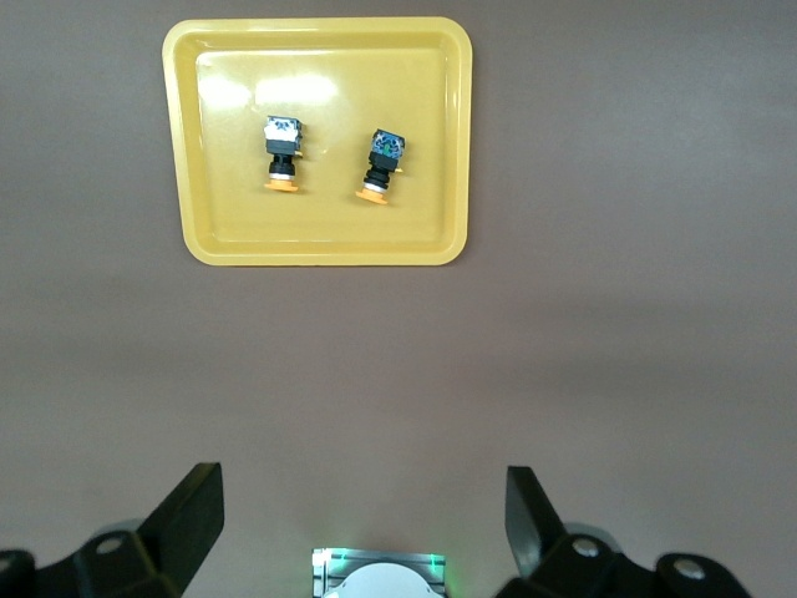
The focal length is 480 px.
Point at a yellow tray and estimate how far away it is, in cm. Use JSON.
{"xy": [353, 77], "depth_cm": 54.6}
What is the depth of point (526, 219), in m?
0.580
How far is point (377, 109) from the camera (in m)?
0.553
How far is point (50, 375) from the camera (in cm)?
64.4
